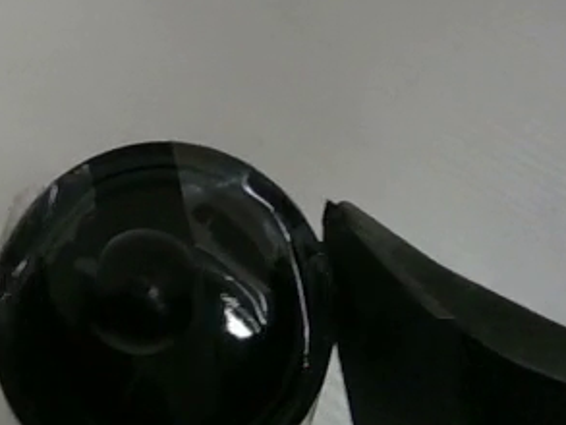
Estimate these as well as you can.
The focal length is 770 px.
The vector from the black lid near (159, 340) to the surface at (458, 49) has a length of 0.179 m.
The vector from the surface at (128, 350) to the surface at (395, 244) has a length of 0.046 m.
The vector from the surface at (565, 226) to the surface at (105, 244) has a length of 0.175 m.
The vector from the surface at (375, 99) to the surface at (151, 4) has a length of 0.084 m.
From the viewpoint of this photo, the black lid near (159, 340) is 0.125 m away.
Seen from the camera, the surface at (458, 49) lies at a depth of 0.266 m.
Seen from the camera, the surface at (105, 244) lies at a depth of 0.129 m.
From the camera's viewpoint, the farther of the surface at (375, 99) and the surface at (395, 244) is the surface at (375, 99).
